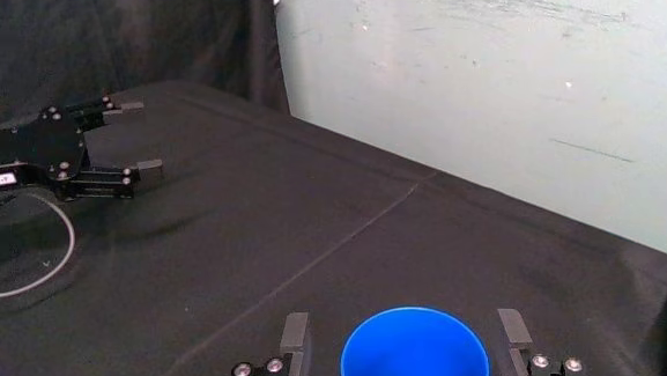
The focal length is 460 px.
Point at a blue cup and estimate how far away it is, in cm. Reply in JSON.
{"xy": [414, 363], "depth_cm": 23.5}
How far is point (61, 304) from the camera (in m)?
0.35
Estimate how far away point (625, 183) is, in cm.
64.2
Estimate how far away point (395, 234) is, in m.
0.42
